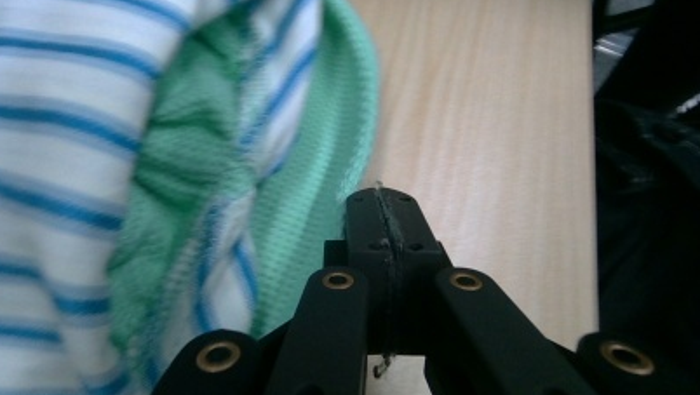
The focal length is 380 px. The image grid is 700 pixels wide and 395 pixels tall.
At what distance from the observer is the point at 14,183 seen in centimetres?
8.3

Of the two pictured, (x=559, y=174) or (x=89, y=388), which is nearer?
(x=89, y=388)

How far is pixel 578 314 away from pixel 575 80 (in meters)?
0.097

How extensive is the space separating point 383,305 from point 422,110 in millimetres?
83

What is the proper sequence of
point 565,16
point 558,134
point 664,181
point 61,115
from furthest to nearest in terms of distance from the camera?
point 664,181, point 565,16, point 558,134, point 61,115

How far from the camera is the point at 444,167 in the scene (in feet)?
0.424

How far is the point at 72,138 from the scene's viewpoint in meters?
0.085

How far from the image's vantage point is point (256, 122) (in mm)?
115

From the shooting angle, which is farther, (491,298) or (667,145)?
(667,145)

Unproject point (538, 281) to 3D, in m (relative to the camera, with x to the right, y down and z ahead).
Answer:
(0.060, 0.027, 0.121)

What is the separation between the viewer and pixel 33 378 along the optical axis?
0.279 feet

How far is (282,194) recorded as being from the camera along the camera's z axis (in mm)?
115

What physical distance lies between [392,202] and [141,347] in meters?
0.071

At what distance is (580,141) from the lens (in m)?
0.146

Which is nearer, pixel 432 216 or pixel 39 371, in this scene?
pixel 39 371

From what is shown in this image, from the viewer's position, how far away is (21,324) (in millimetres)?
85

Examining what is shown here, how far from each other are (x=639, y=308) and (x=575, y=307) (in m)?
0.114

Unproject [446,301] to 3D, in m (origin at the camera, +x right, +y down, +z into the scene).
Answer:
(0.016, 0.018, 0.065)

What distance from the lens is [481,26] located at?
15.9cm

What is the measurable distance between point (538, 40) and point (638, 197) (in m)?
0.127

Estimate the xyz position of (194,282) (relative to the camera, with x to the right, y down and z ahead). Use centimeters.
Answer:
(-4.1, 2.3, 9.9)

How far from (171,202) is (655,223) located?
0.250 meters

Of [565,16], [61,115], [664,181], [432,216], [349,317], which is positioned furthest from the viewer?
[664,181]
